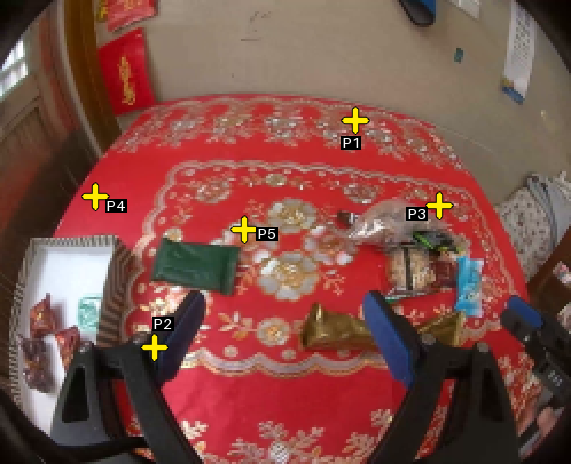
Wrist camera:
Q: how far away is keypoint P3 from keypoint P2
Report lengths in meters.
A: roughly 0.398 m
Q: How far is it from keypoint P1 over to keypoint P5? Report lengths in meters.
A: roughly 0.370 m
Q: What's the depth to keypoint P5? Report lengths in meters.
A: roughly 0.245 m
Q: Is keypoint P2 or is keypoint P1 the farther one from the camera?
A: keypoint P1
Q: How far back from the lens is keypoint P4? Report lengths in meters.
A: roughly 0.263 m
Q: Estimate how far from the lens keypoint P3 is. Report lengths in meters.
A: roughly 0.296 m
